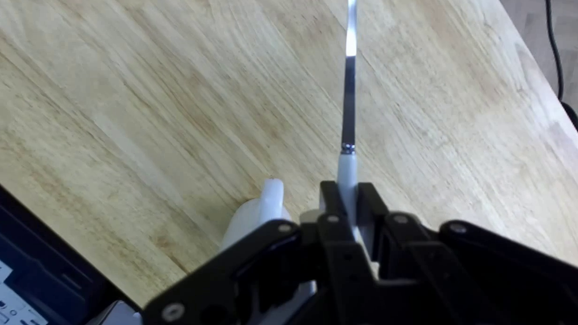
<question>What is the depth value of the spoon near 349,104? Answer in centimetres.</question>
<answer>About 17.0 cm.</answer>
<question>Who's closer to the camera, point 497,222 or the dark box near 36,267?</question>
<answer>Point 497,222 is closer to the camera.</answer>
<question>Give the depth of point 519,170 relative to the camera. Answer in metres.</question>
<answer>Around 0.394 m.</answer>
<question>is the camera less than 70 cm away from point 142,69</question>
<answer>yep</answer>
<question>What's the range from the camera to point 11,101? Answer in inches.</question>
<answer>Approximately 13.4 in.</answer>
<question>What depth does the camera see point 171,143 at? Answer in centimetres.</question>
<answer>I'd say 36.0 cm.</answer>
